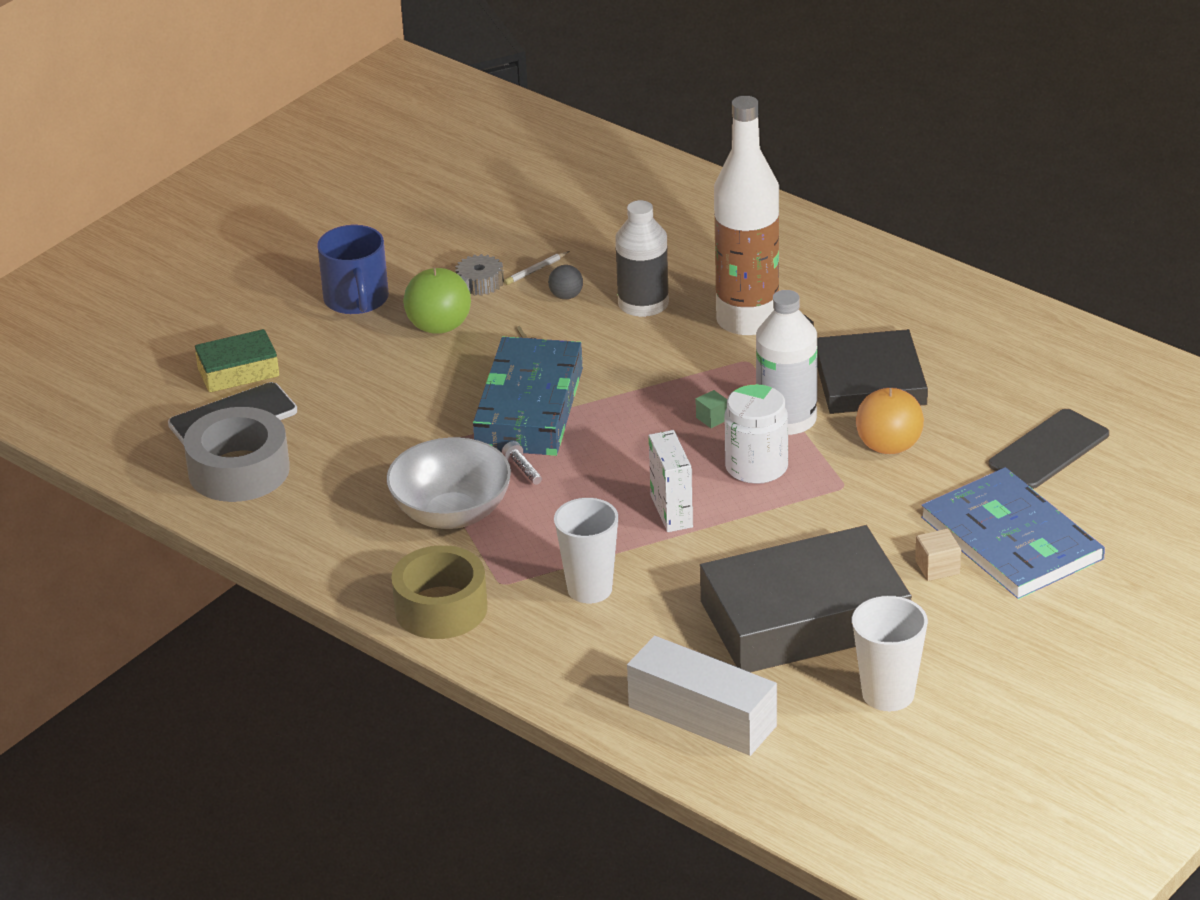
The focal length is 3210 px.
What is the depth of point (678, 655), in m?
3.303
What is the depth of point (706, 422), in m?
3.709
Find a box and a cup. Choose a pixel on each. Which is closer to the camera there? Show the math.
Box: at (529, 394), depth ≈ 370.4 cm
Cup: at (889, 650), depth ≈ 324.6 cm
Comparison: 324.6 < 370.4
Closer: cup
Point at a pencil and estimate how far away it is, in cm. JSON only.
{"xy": [534, 268], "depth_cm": 397.3}
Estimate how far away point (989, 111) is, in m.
5.575
